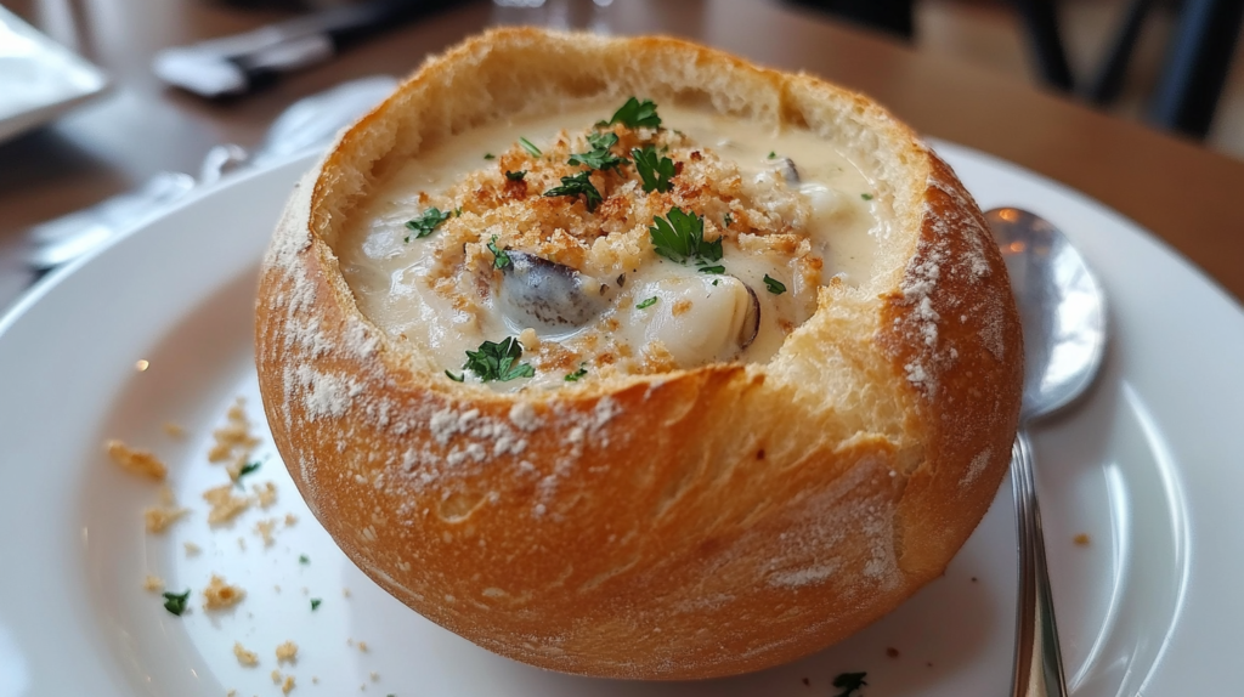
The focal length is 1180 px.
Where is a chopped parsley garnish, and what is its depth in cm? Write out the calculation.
Pixel: (683, 238)
Edges: (652, 220), (724, 270)
Apparent span = √((724 - 652)² + (270 - 220)²) = 88 px
True span ≈ 1.7 cm
Distance = focal length × true span / apparent span = 1180 × 1.7 / 88 = 22.8 cm
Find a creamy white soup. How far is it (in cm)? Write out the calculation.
Pixel: (605, 247)
Edges: (344, 268), (877, 220)
Apparent span = √((877 - 344)² + (268 - 220)²) = 535 px
True span ≈ 10.9 cm
Distance = focal length × true span / apparent span = 1180 × 10.9 / 535 = 24.0 cm
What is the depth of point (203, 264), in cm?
31.9
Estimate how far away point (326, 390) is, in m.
0.214
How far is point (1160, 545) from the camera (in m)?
0.250
